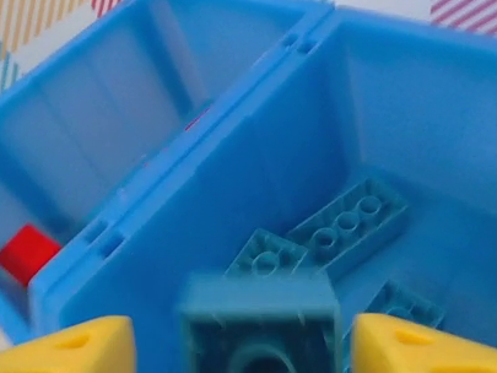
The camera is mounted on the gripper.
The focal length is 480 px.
teleop check: sideways distance from claw to the containers seen at (154, 84) (cm)? Tell me briefly.
For the containers seen at (154, 84): 6.4 centimetres left.
Teleop check — nudging the hand 57 centimetres forward, would it still be short of the containers seen at (154, 84)? Reply YES or NO.
NO
How far do I need to slide sideways to line up with the light blue brick seen at (261, 372) (cm)? Tell me briefly.
0.4 centimetres right or so.
